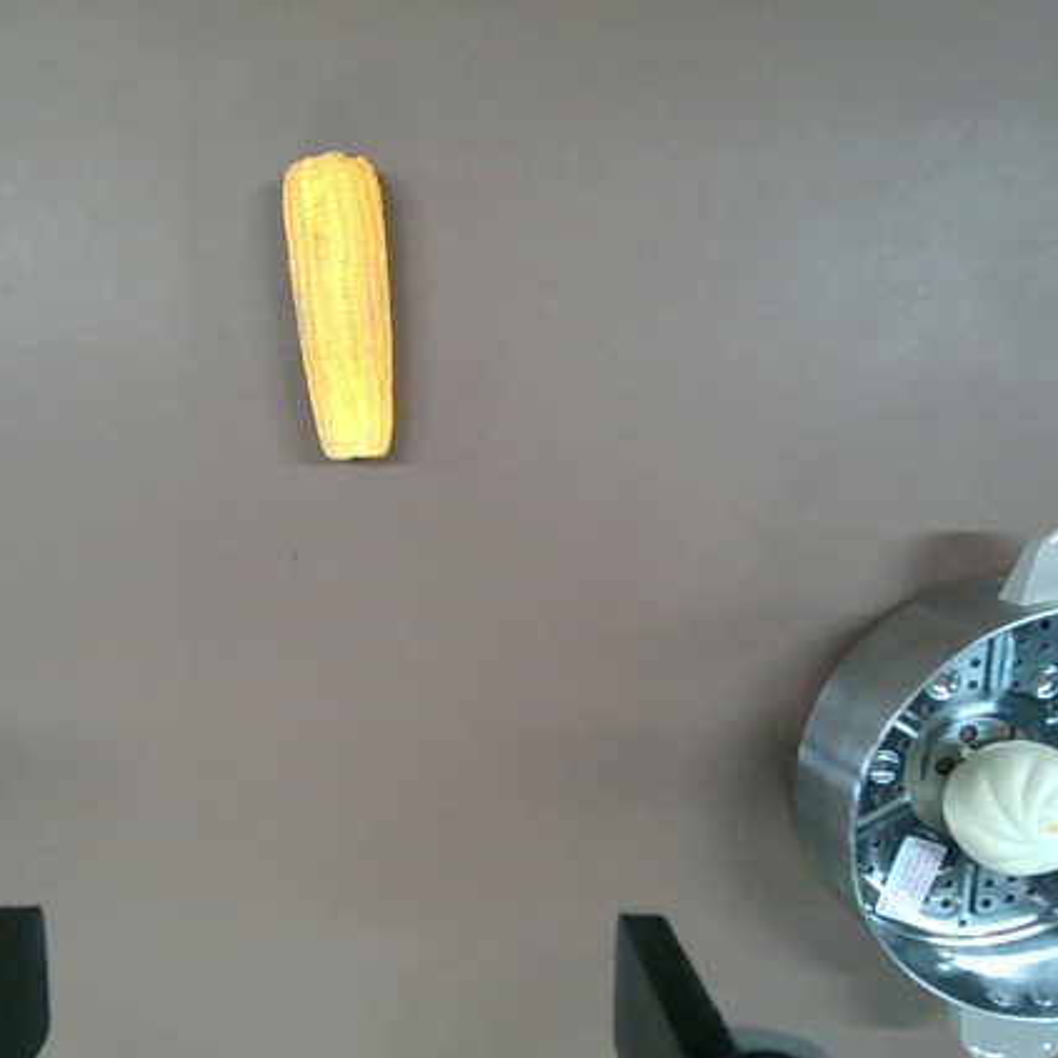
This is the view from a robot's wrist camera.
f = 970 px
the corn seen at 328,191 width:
48mm
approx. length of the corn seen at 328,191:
150mm
